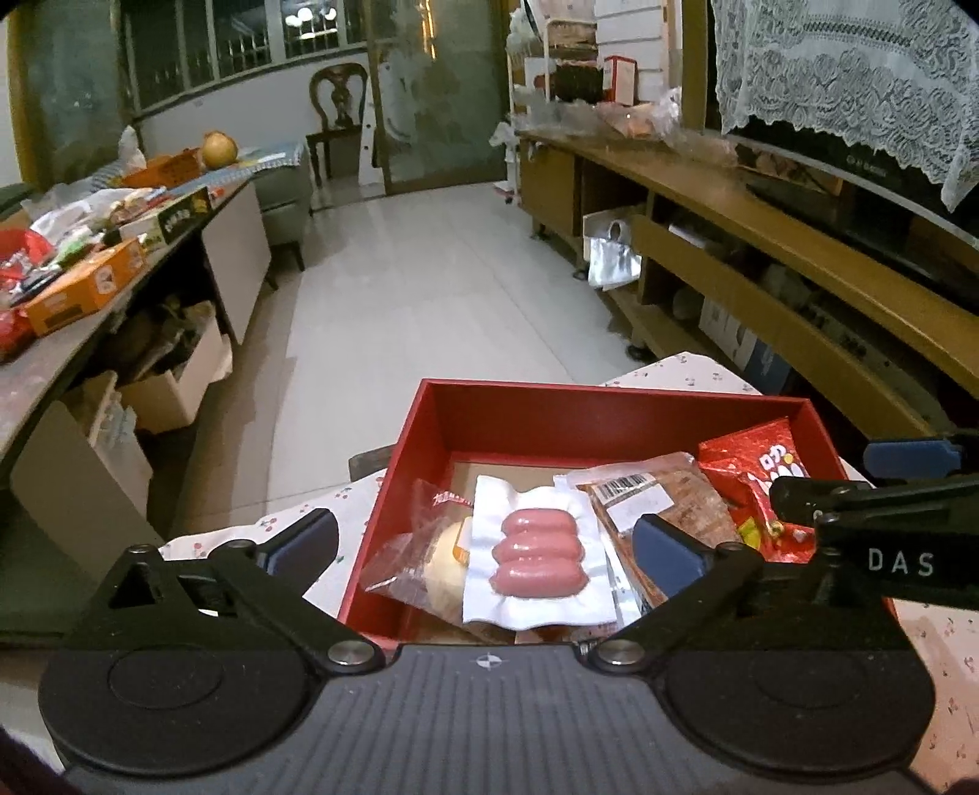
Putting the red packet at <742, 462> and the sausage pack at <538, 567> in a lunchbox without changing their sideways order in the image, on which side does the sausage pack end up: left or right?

left

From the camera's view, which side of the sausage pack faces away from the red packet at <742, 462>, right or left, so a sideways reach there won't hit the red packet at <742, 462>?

left

